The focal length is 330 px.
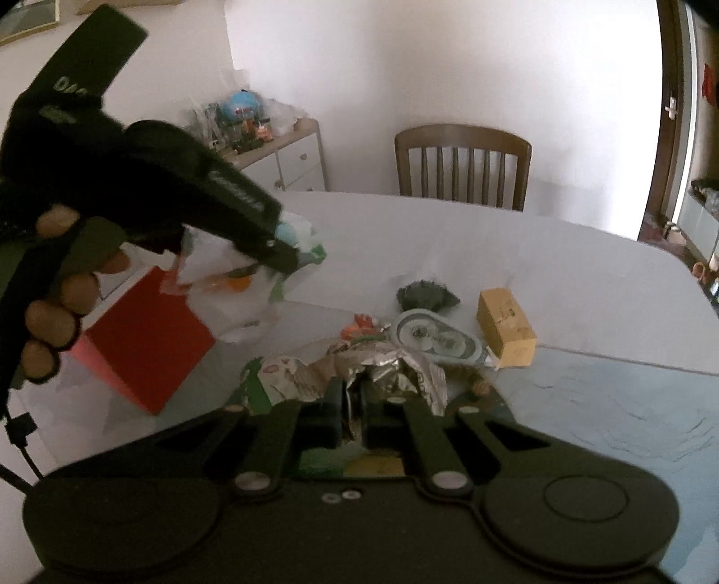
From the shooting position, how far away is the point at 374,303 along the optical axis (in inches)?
13.30

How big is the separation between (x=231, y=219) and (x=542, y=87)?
1.118 m

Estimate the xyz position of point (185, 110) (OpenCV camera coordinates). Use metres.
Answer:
(-0.534, -0.628, 0.842)

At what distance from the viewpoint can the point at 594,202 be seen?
917mm

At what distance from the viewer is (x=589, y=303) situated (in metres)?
0.295

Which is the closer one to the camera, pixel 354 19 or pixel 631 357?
pixel 631 357

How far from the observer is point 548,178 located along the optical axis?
945mm

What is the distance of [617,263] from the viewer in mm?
340

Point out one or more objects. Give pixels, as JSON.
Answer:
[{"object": "crinkled foil wrapper", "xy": [387, 373]}]

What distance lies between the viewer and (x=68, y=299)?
4.16 inches

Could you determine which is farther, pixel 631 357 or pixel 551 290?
pixel 551 290

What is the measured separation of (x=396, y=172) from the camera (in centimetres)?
114.9

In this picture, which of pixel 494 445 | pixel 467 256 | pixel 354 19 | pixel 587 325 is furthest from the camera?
pixel 354 19

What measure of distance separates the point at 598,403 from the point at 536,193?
1.024 meters

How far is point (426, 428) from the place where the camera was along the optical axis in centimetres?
7.8

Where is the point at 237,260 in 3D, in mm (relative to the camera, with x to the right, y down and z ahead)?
(-62, -25, 175)

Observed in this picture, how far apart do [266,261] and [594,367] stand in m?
0.277

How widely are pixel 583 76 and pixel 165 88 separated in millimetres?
1342
